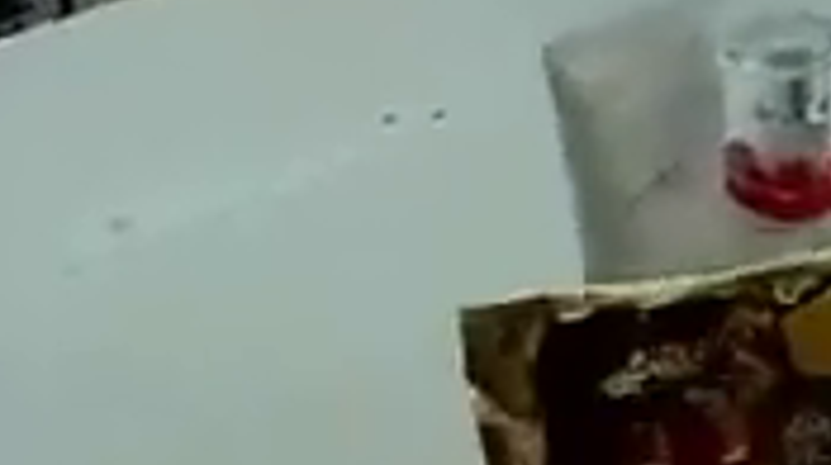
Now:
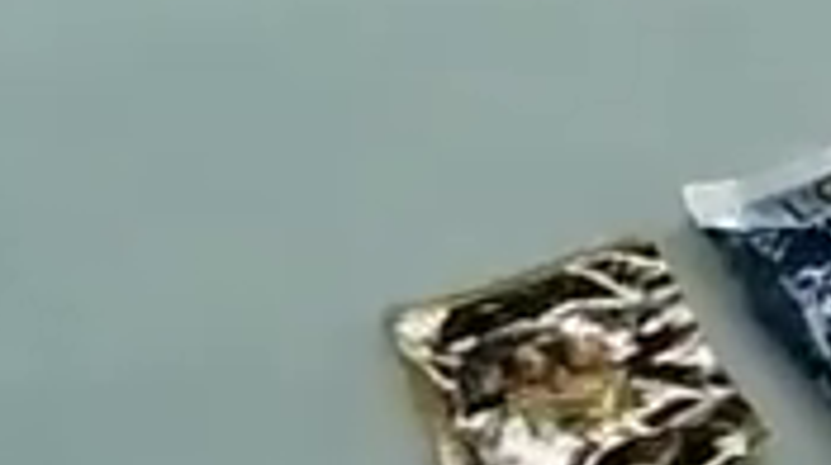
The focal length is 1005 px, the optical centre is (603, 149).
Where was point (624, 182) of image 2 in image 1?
out of view
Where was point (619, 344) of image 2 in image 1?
out of view
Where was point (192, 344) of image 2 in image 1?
out of view
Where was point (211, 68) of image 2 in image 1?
out of view
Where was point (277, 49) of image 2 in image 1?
out of view
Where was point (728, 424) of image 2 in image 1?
out of view
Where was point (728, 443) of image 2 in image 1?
out of view
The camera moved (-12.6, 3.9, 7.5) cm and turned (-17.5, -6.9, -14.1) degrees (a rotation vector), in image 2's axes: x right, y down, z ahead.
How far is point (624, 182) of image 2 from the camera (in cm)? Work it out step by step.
Match in image 1: out of view, so can't triangulate
Depth by eye ≈ 25.4 cm
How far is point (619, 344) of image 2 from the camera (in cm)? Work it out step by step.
Match in image 1: out of view, so can't triangulate
Depth by eye ≈ 21.5 cm
